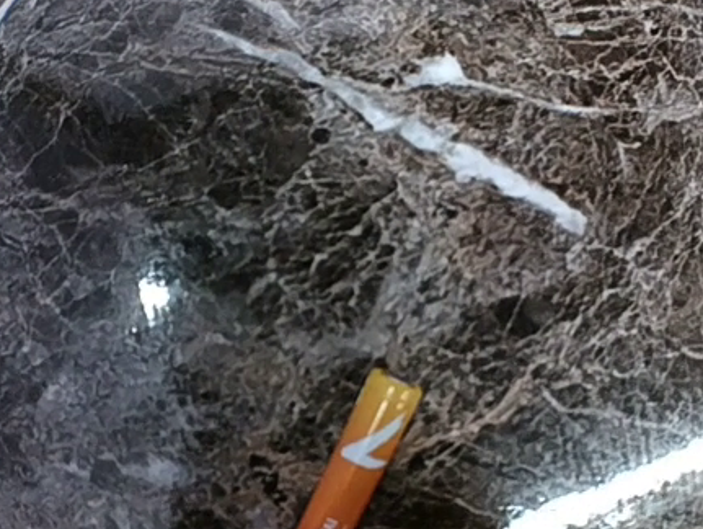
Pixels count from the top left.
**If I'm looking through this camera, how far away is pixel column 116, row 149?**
Approximately 10.6 cm.

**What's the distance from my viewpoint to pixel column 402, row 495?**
Roughly 10.7 cm from the viewpoint.

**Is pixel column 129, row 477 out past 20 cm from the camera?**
no

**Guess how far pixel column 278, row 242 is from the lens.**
About 10.6 cm.

